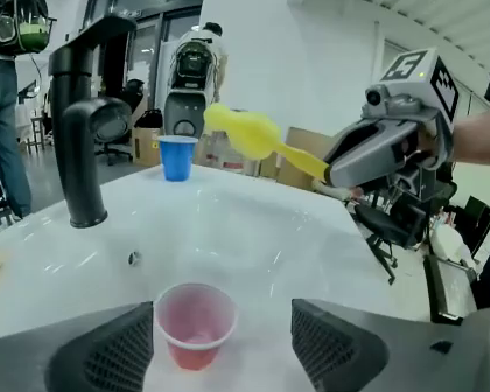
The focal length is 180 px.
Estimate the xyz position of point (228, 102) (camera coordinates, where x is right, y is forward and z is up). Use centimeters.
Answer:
(-21.1, 229.9, 129.0)

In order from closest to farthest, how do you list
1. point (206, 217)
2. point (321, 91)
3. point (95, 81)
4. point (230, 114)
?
point (230, 114) < point (206, 217) < point (321, 91) < point (95, 81)

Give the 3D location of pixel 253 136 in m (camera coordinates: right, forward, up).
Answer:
(0.006, 0.119, 0.041)

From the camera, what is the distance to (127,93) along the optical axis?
1.829 meters

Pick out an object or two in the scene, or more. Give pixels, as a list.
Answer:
- cup (195, 328)

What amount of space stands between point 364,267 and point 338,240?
57mm

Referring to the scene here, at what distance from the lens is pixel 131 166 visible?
6.462 feet

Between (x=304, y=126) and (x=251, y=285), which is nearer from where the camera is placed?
(x=251, y=285)

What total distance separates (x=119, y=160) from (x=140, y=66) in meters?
1.981

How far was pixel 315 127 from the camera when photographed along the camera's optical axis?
7.254 feet

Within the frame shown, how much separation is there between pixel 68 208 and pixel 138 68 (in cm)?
388.5

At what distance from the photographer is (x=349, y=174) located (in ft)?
0.487

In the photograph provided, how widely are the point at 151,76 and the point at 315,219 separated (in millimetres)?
3631

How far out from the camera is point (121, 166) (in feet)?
6.286

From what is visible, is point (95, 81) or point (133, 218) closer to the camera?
point (133, 218)

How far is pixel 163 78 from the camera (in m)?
2.635

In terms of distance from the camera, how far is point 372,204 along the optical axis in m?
1.777

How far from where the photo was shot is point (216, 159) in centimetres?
180.0
